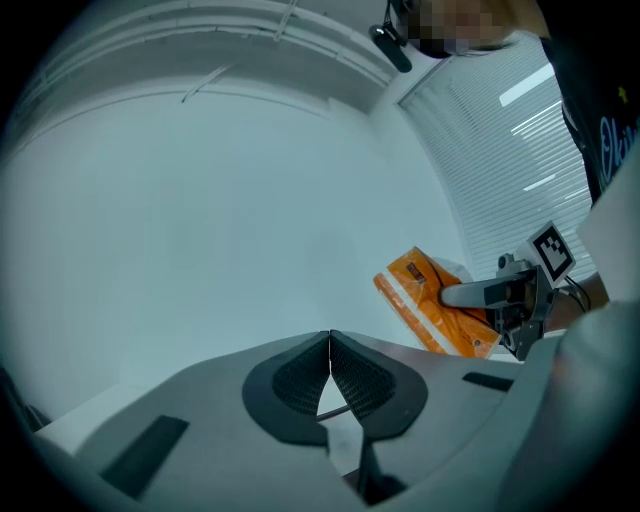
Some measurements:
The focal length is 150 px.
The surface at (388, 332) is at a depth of 26 in.
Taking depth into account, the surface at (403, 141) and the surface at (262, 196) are 41 in apart.
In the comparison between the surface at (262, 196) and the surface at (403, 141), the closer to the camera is the surface at (262, 196).
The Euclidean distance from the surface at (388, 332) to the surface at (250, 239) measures 30 in.
